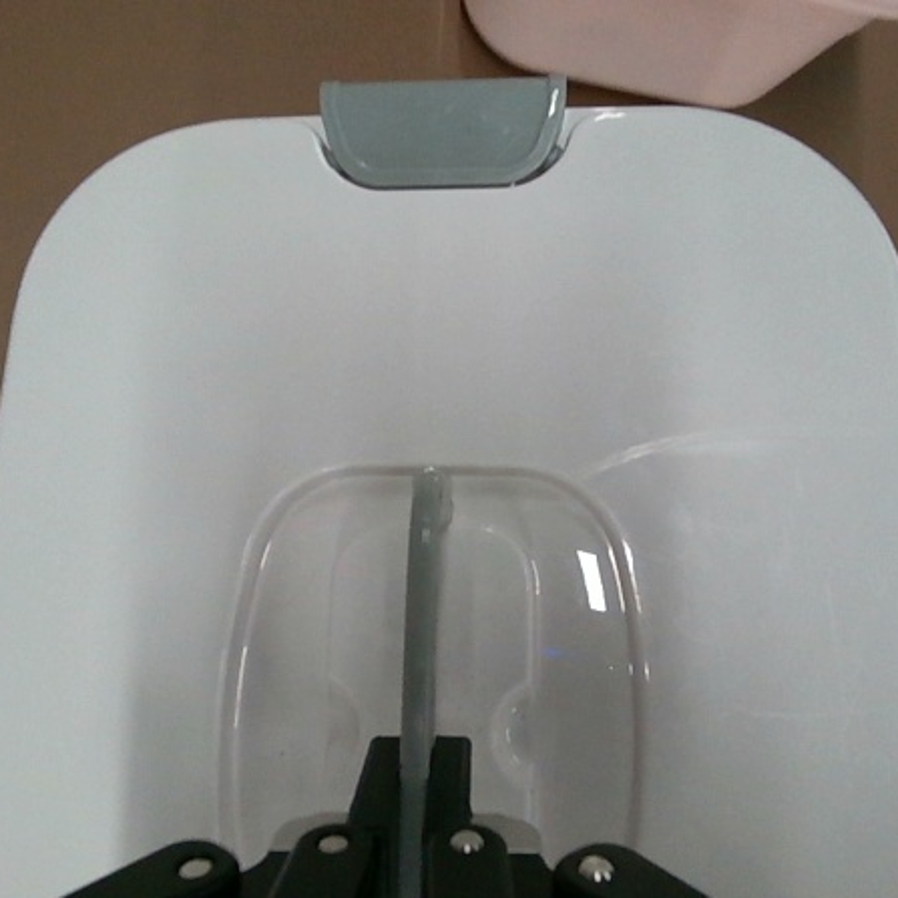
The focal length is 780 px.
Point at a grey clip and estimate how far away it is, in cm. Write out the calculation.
Pixel: (422, 131)
Edges: (329, 137), (559, 130)
Span in pixels = √((559 - 329)² + (137 - 130)²) = 230 px
Physical span ≈ 5.8 cm
Depth = focal length · physical span / span in pixels = 780 · 5.8 / 230 = 19.7 cm
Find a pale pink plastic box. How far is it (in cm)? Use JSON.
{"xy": [698, 51], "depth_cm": 39.2}
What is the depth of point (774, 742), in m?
0.175
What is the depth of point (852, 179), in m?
0.468
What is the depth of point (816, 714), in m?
0.174
